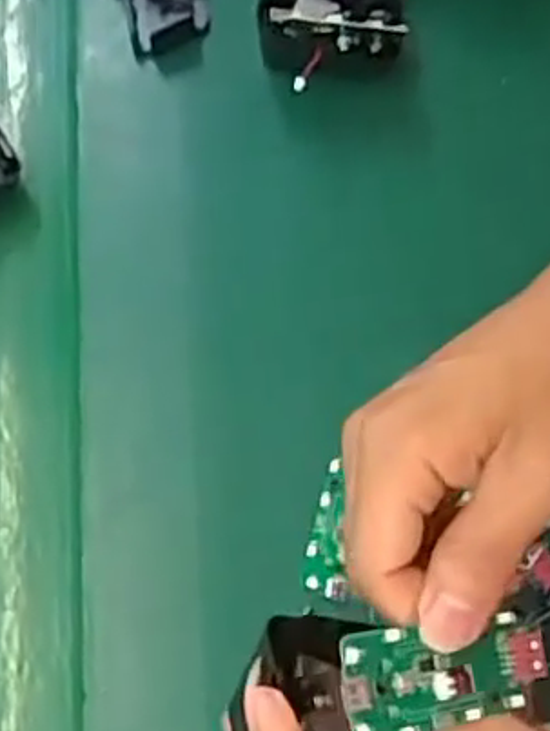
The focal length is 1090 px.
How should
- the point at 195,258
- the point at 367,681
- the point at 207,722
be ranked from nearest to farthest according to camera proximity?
the point at 367,681 < the point at 207,722 < the point at 195,258

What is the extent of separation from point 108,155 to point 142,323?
0.084 meters

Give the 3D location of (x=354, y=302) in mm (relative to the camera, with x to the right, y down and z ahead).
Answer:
(38, -30, 514)

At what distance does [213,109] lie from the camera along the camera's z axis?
534 mm

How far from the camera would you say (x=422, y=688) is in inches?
12.20

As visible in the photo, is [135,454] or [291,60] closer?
[135,454]

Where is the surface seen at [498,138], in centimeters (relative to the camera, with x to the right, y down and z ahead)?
(11.1, -11.2, 53.6)

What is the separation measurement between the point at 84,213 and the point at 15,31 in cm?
10.7

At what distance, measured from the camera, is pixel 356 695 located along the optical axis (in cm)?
30.1

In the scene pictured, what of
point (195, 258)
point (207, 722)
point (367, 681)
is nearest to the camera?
point (367, 681)

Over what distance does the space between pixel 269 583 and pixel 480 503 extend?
17.0 centimetres

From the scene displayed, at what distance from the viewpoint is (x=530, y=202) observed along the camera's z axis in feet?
1.737

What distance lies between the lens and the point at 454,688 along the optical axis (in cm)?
31.1

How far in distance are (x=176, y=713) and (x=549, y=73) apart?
0.354 m

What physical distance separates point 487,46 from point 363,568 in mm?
330

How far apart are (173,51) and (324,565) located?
0.256 metres

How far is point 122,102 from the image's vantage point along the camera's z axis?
526mm

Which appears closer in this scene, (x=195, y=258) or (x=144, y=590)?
(x=144, y=590)

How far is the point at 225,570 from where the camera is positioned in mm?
457

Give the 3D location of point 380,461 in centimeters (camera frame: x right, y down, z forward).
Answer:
(3.0, 2.8, 31.0)

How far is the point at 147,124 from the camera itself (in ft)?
1.728

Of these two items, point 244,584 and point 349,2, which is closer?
point 244,584

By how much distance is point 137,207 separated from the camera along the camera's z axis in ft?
1.686
